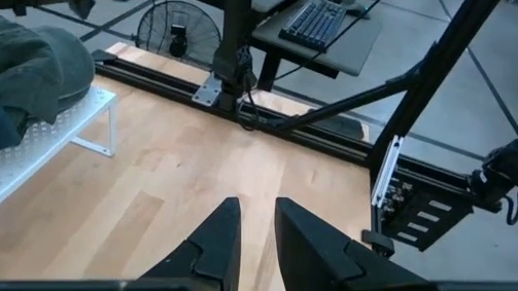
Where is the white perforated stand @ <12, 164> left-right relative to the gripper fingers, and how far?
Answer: Left by 27.6 centimeters.
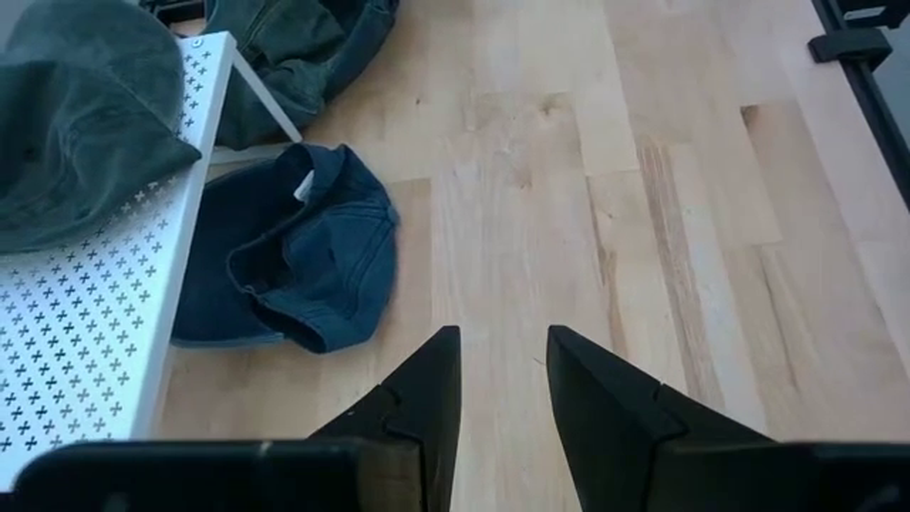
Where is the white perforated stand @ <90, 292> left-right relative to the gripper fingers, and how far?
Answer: Left by 23.3 centimeters.
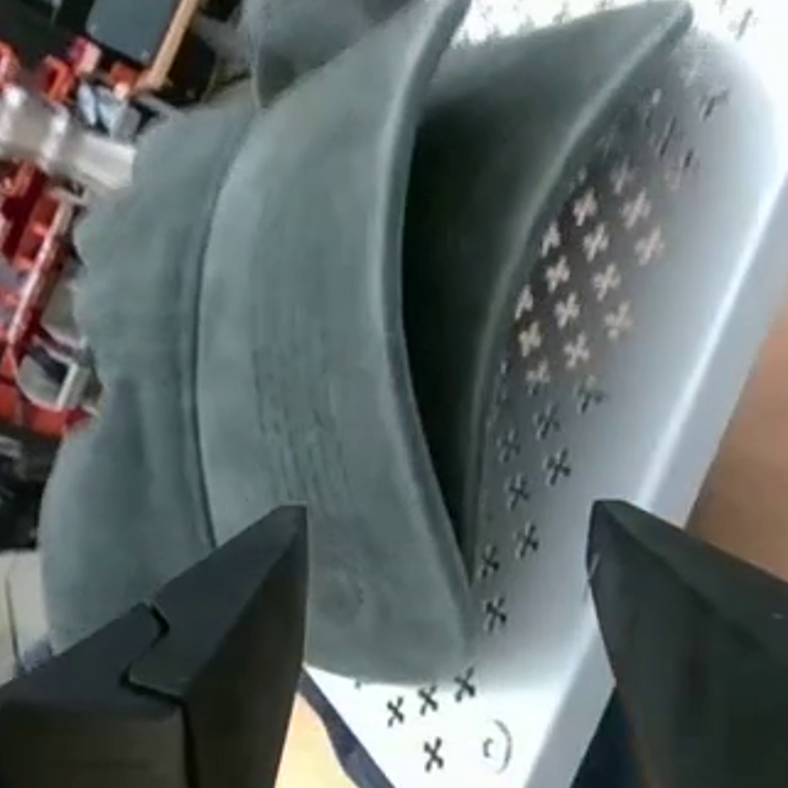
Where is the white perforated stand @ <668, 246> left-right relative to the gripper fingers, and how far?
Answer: Right by 4.8 centimeters.
